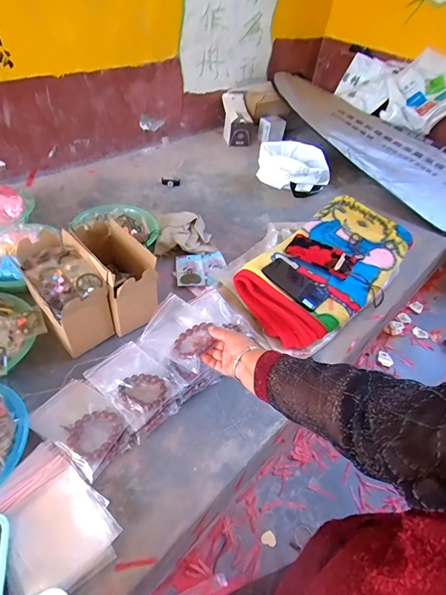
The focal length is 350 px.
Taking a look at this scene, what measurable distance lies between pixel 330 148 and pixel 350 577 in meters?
1.53

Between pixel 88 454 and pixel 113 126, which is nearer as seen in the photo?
pixel 88 454

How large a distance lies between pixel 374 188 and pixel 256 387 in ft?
4.02

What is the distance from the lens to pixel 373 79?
1968 mm

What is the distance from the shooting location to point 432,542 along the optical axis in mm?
204

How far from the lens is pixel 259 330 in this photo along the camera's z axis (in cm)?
83.8

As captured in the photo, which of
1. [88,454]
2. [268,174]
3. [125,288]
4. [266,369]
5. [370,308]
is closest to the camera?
[266,369]

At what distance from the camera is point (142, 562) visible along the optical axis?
536mm

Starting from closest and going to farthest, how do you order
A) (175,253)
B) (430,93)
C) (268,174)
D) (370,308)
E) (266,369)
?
(266,369), (370,308), (175,253), (268,174), (430,93)

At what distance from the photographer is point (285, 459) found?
848mm

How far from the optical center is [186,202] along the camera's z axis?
127.4 centimetres

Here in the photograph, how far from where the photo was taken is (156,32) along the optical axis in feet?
4.40

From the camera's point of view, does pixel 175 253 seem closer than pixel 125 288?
No

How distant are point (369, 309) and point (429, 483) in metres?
0.79

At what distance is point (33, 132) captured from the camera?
1.21 meters

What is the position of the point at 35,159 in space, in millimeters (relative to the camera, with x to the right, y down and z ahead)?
(-665, -490, 1246)

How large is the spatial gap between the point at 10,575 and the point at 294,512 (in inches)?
21.43

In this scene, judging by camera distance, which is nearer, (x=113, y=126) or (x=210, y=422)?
(x=210, y=422)

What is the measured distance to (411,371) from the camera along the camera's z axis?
1.08 metres

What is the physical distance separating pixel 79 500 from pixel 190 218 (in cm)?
79.3

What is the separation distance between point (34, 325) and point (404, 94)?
6.740 ft

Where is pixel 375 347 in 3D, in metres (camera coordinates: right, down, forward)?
(0.499, 0.162, 1.150)

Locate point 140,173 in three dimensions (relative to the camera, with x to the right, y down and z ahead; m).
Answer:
(-0.322, -0.480, 1.367)
